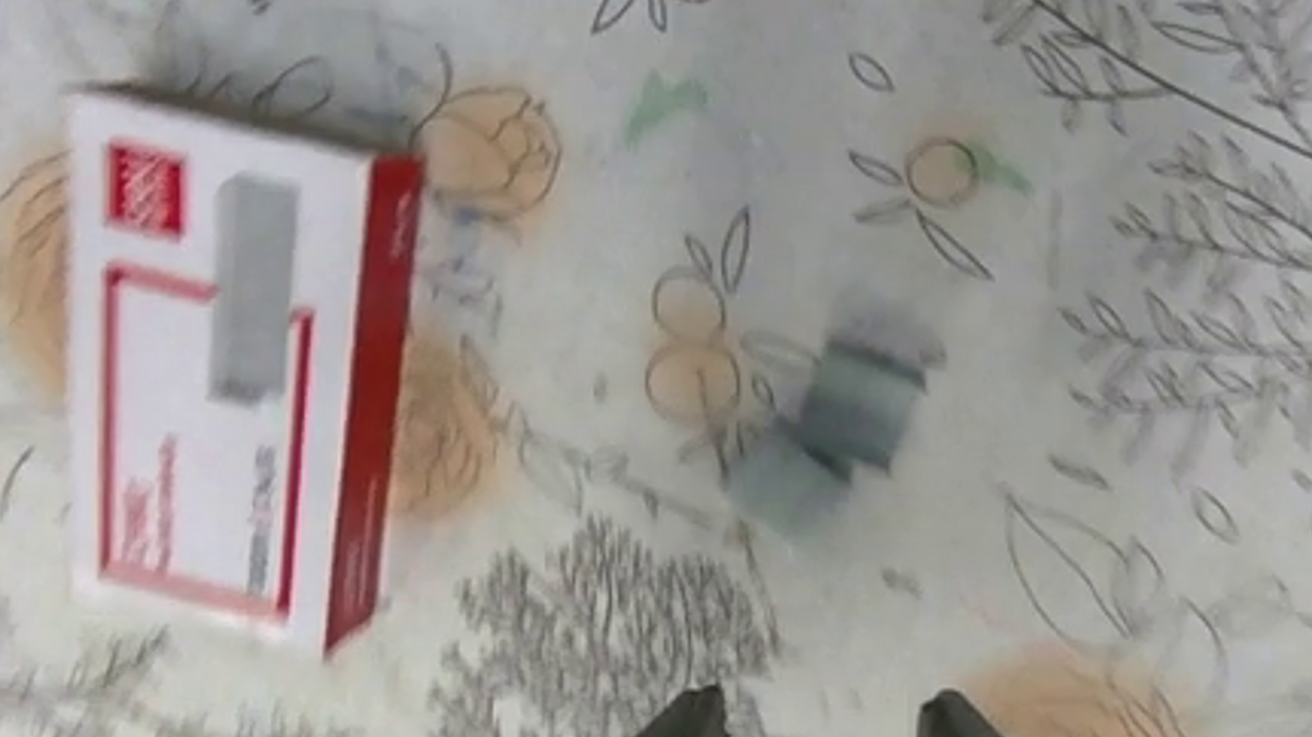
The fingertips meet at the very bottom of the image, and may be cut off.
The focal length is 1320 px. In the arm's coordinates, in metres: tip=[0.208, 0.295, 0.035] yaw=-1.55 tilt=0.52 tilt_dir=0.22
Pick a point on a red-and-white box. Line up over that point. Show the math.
Red-and-white box: pixel (245, 223)
Spot straight below the gripper: (852, 594)
Offset right in the picture ~ -0.071 m
Offset up in the picture ~ 0.052 m
Picture right, in the arm's axes = (cos(yaw), sin(yaw)) = (cos(-1.55), sin(-1.55)) = (0.021, -1.000)
Picture up, in the arm's axes = (-sin(yaw), cos(yaw)) = (1.000, 0.021)
Move = offset right * picture right + offset up * picture up = -0.071 * (0.021, -1.000) + 0.052 * (1.000, 0.021) = (0.051, 0.072) m
Target = tip + move = (0.208, 0.295) + (0.051, 0.072) = (0.259, 0.367) m
Length of the move = sqrt(0.051**2 + 0.072**2) = 0.088 m
Lined up before moving (within 0.02 m)? 0.088 >= 0.02, so no
